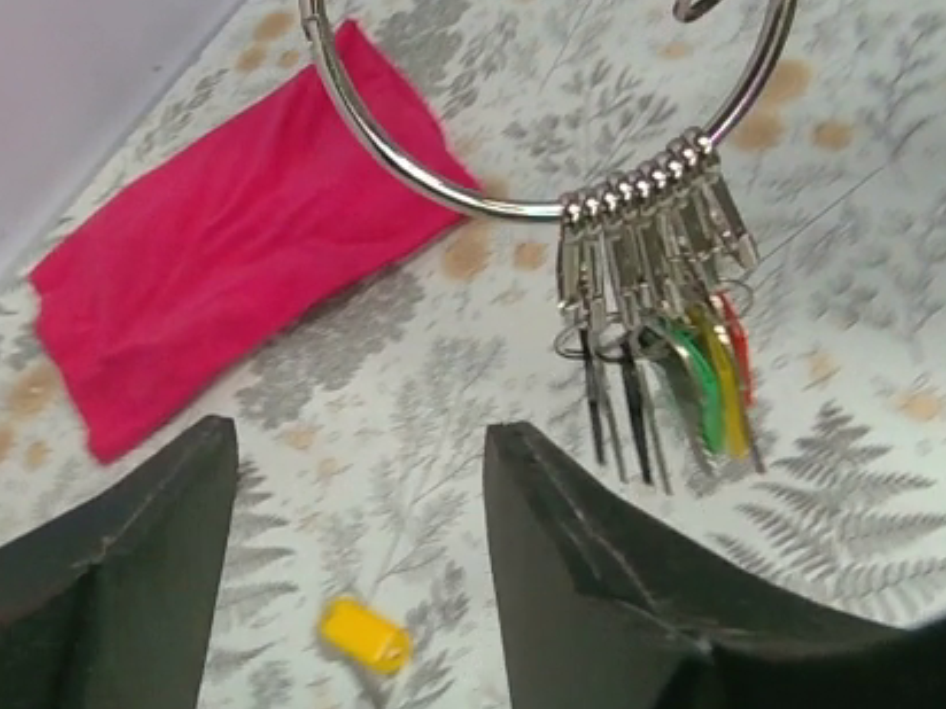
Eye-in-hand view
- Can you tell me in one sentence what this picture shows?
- A large metal ring holding a row of clips with colorful key-like items hangs above a leaf-patterned surface, where a folded pinkish-red cloth and a small yellow-headed item lie, with two dark gripper fingers in the foreground.
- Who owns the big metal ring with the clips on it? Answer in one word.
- Unknown
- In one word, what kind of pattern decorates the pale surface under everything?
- Botanical
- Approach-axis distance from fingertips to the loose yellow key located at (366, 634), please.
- 76 millimeters
